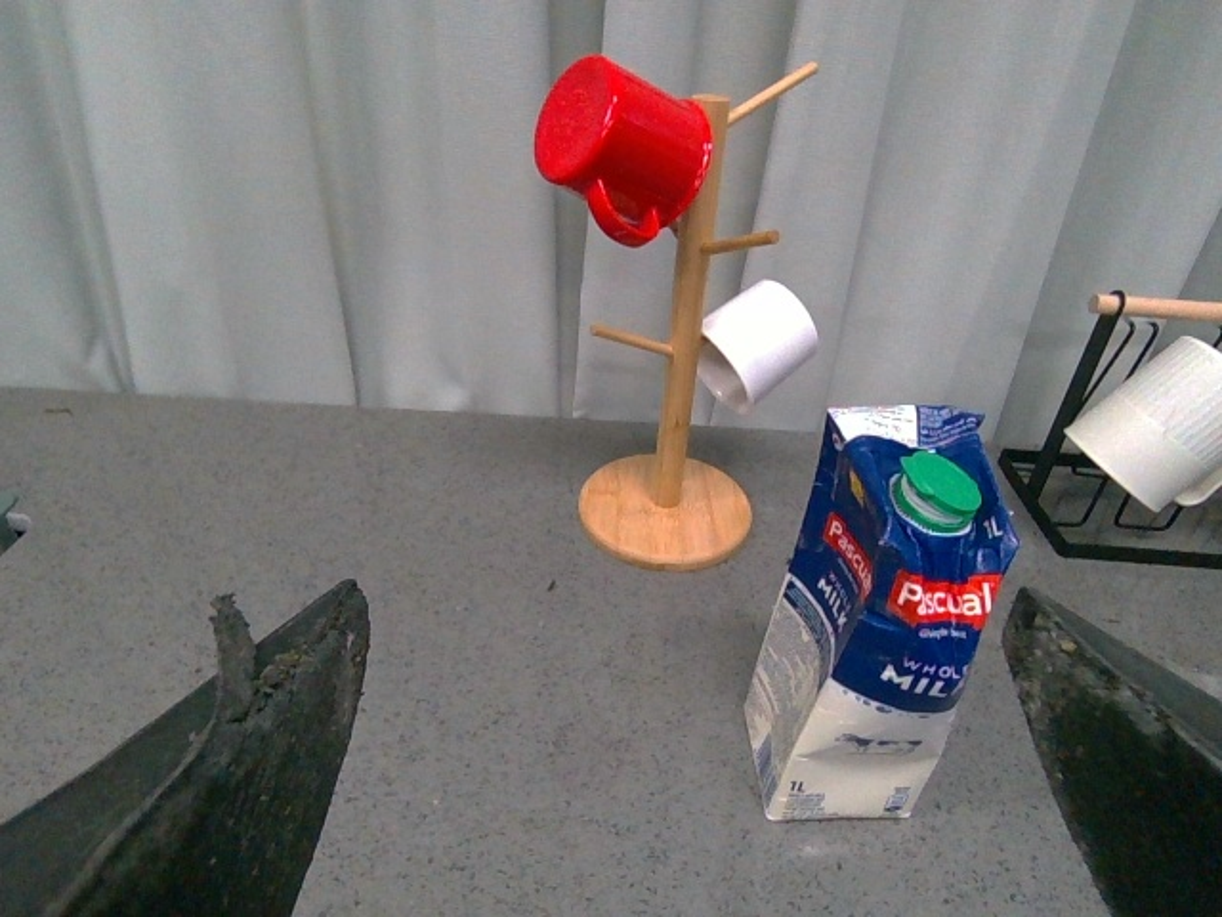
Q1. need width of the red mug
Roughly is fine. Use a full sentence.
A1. In reality, the red mug is 94 mm wide.

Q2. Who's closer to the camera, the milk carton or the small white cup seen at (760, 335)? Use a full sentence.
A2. Checking the milk carton against the small white cup seen at (760, 335), the one with less depth is the milk carton.

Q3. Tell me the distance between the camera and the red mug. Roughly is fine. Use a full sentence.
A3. The distance between the lens and the red mug is 379 mm.

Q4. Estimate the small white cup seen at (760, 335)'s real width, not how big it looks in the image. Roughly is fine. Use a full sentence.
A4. The true width of the small white cup seen at (760, 335) is 85 mm.

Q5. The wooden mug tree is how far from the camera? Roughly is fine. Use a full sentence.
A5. Looking through the camera, the wooden mug tree is about 571 mm away.

